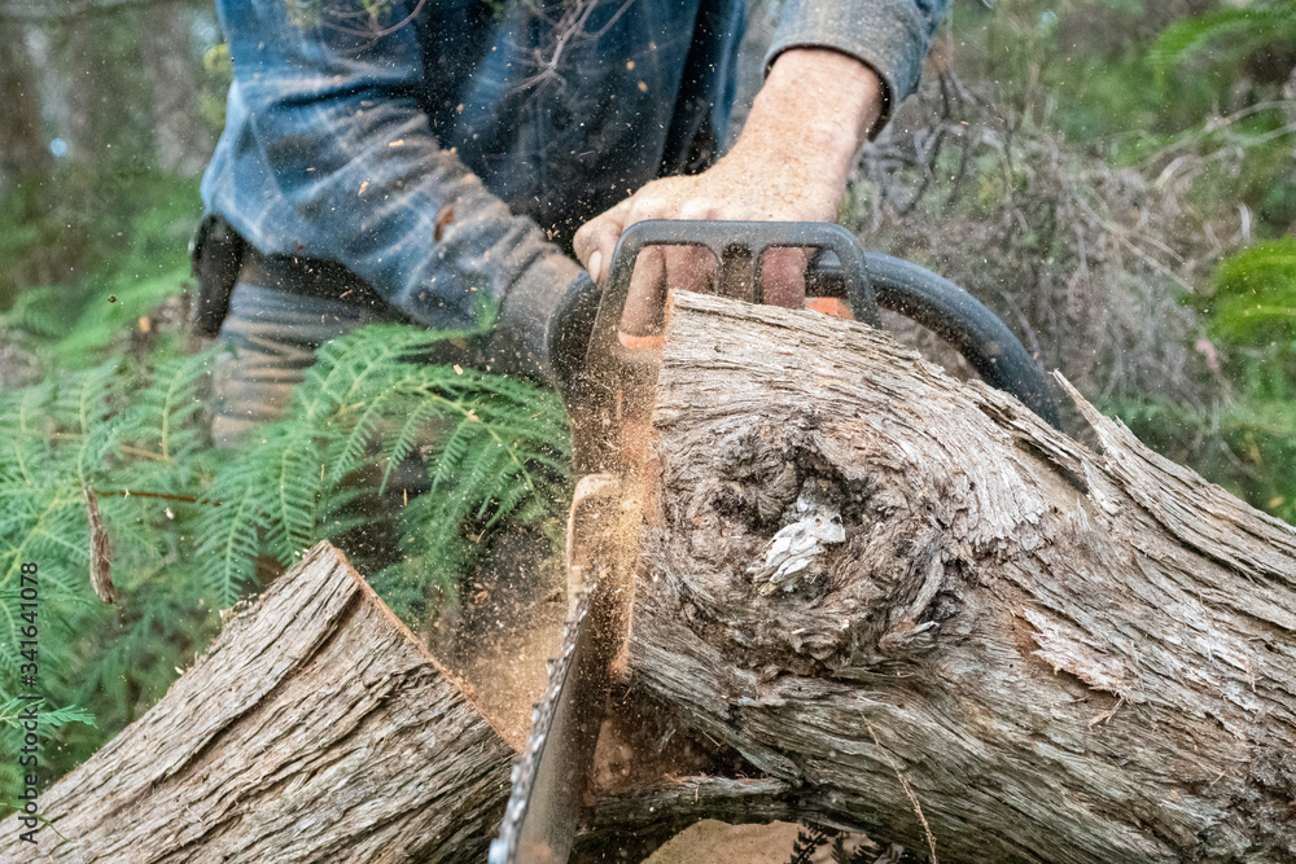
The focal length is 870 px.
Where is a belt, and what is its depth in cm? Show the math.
Position in the image: (307, 279)
Opposite edges: (243, 263), (385, 301)
Size in the image = sqrt((385 - 243)**2 + (301 - 263)**2) = 147 px
True size ~ 13.8 cm
Depth = focal length * true size / size in the image = 870 * 13.8 / 147 = 81.7 cm
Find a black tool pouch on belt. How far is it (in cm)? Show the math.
Position in the image: (214, 272)
Opposite edges: (206, 334), (220, 216)
Size in the image = sqrt((220 - 206)**2 + (334 - 216)**2) = 119 px
True size ~ 11.4 cm
Depth = focal length * true size / size in the image = 870 * 11.4 / 119 = 83.3 cm
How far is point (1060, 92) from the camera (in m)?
1.09
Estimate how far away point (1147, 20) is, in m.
1.13
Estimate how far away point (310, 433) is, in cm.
79.8
